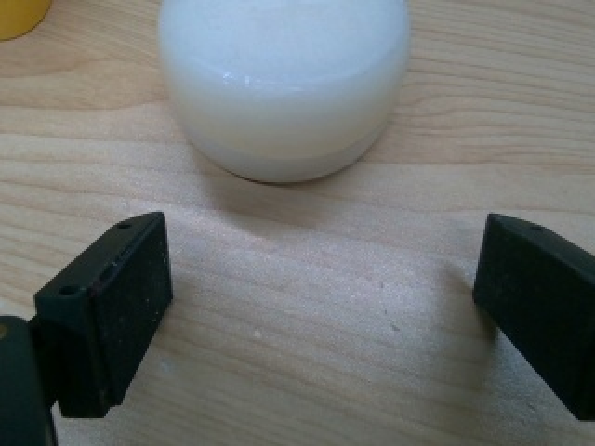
Operator: In this picture, how far from the camera is the point at (205, 341)?
A) 9.7 cm
B) 19.9 cm
Robot: A) 9.7 cm
Operator: Checking: how far is the point at (560, 171) from my camera right now?
A) 5.3 cm
B) 8.1 cm
C) 12.3 cm
D) 18.6 cm
Robot: C) 12.3 cm
Operator: In the actual world, the point at (147, 422) is how far from the point at (476, 147)?
A) 11.8 cm
B) 17.5 cm
Robot: A) 11.8 cm
Operator: The point at (300, 223) nearer to the lens than the point at (482, 426)?
A) No
B) Yes
Robot: A) No
Operator: From where this photo was taken, how far away is the point at (147, 422)?
A) 18.1 cm
B) 8.9 cm
C) 4.4 cm
Robot: B) 8.9 cm
